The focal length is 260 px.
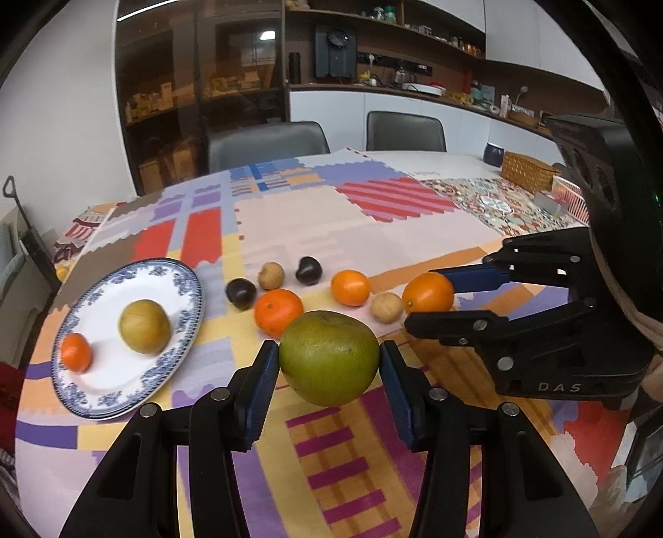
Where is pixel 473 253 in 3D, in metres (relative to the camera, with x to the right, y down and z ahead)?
(0.196, -0.038, 0.305)

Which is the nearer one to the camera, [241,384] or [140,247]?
[241,384]

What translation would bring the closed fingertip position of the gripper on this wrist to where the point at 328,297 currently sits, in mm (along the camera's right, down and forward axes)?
(0, -19, 115)

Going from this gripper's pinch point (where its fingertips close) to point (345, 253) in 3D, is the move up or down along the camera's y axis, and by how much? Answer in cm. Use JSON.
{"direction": "up", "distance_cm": 6.7}

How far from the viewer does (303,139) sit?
69.6 cm

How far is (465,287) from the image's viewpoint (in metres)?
0.155

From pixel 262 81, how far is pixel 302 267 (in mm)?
1265

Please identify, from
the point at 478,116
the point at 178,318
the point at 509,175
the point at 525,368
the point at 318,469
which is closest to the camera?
the point at 525,368

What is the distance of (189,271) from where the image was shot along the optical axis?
0.256 metres

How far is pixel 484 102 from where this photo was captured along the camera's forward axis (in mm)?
1457

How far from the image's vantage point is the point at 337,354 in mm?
105

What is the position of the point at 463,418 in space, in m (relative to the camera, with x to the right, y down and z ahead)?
(0.041, 0.042, 0.062)

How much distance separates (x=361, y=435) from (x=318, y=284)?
15.4cm

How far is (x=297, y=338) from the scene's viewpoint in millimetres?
111

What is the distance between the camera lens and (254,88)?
3.183 ft

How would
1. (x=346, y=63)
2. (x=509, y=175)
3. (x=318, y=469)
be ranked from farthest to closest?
(x=346, y=63)
(x=509, y=175)
(x=318, y=469)

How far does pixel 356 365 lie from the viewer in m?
0.106

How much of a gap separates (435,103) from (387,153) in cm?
93.4

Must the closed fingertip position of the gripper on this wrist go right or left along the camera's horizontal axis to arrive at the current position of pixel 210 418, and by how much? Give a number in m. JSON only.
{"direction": "left", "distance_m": 0.036}

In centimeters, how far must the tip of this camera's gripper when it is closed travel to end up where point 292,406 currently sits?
6.7

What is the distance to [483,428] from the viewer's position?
61 millimetres

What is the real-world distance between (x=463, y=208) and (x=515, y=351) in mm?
403

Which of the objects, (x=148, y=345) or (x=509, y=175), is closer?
(x=148, y=345)

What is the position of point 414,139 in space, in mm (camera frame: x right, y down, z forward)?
(353, -583, 889)

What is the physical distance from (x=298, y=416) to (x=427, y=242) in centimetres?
26.6

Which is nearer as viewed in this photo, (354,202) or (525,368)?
(525,368)
